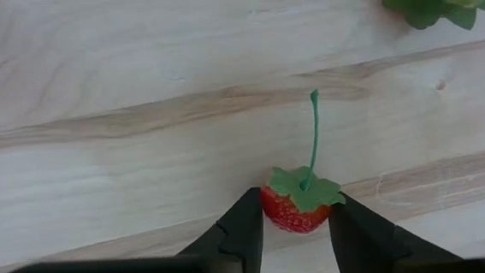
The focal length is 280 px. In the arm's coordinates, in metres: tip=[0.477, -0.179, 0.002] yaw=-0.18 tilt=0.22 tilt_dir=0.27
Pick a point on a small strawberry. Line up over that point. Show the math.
Small strawberry: at (299, 196)
Where the gripper would land: (301, 204)
Error right in the image ≈ -0.005 m
Error up in the image ≈ 0.010 m
Image right, in the arm's axes = (cos(yaw), sin(yaw)) = (cos(-0.18), sin(-0.18)) = (0.984, -0.179)
Image up, in the arm's axes = (-sin(yaw), cos(yaw)) = (0.179, 0.984)
Move = error right * image right + error up * image up = -0.005 * (0.984, -0.179) + 0.010 * (0.179, 0.984) = (-0.003, 0.011) m
Target = tip + move = (0.477, -0.179) + (-0.003, 0.011) = (0.474, -0.168) m
Length of the move = sqrt((-0.003)^2 + 0.011^2) = 0.011 m
Already lined up (within 0.02 m)? 0.011 < 0.02, so yes
